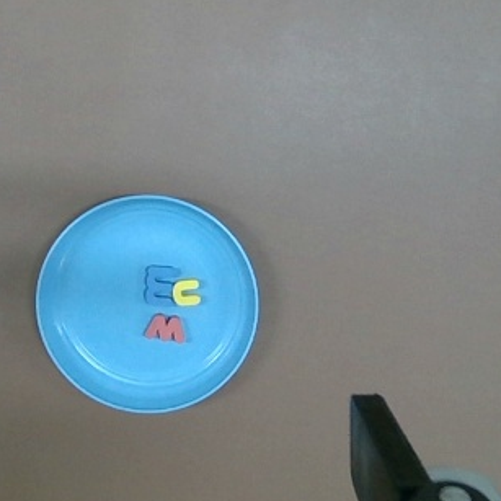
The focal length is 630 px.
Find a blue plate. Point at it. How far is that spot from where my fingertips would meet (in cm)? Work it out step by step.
Where the fingertips would meet: pixel (166, 405), depth ≈ 16.4 cm
Blue plate: pixel (147, 291), depth ≈ 57.5 cm
Forward = object depth - fingertip depth = 57.5 - 16.4 = 41.1 cm
Right of the fingertips ≈ -4.4 cm
Down from the fingertips ≈ 4.5 cm
Total distance = sqrt(forward^2 + right^2 + down^2) = sqrt(41.1^2 + (-4.4)^2 + 4.5^2) = 41.6 cm
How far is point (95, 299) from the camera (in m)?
0.577
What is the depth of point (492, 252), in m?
0.571
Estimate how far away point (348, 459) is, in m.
0.588
